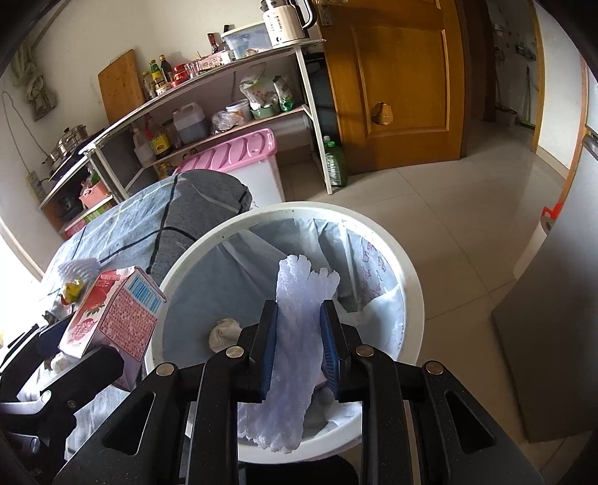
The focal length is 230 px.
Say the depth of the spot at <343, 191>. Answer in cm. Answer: 112.2
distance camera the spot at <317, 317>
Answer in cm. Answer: 11.7
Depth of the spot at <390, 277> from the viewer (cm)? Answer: 18.5
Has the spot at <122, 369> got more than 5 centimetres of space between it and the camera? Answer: Yes
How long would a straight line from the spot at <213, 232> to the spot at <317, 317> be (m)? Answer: 0.180
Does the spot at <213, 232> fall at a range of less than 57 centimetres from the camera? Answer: Yes
